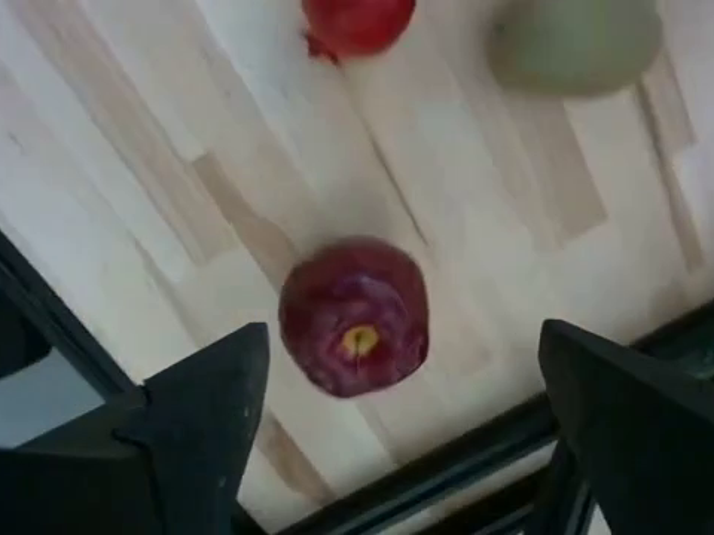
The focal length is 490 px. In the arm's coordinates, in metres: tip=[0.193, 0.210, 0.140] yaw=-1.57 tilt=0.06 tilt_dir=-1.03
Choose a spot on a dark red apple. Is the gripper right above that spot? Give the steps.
Dark red apple: at (350, 315)
Going straight down, the gripper lands at: (376, 205)
Error right in the picture ~ -0.015 m
Error up in the picture ~ -0.027 m
Picture right, in the arm's axes = (cos(yaw), sin(yaw)) = (cos(-1.57), sin(-1.57)) = (0.001, -1.000)
Picture up, in the arm's axes = (-sin(yaw), cos(yaw)) = (1.000, 0.001)
Move = error right * picture right + error up * picture up = -0.015 * (0.001, -1.000) + (-0.027) * (1.000, 0.001) = (-0.027, 0.015) m
Goal = tip + move = (0.193, 0.210) + (-0.027, 0.015) = (0.166, 0.225) m
Length of the move = sqrt((-0.027)**2 + 0.015**2) = 0.031 m
Lined up (within 0.02 m)? 0.031 >= 0.02, so no
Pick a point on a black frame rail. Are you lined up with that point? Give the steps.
Black frame rail: at (522, 431)
Going straight down, the gripper lands at: (376, 205)
Error right in the picture ~ 0.087 m
Error up in the picture ~ -0.136 m
Picture right, in the arm's axes = (cos(yaw), sin(yaw)) = (cos(-1.57), sin(-1.57)) = (0.001, -1.000)
Picture up, in the arm's axes = (-sin(yaw), cos(yaw)) = (1.000, 0.001)
Move = error right * picture right + error up * picture up = 0.087 * (0.001, -1.000) + (-0.136) * (1.000, 0.001) = (-0.136, -0.087) m
Goal = tip + move = (0.193, 0.210) + (-0.136, -0.087) = (0.057, 0.123) m
Length of the move = sqrt((-0.136)**2 + (-0.087)**2) = 0.161 m
Lined up (within 0.02 m)? 0.161 >= 0.02, so no
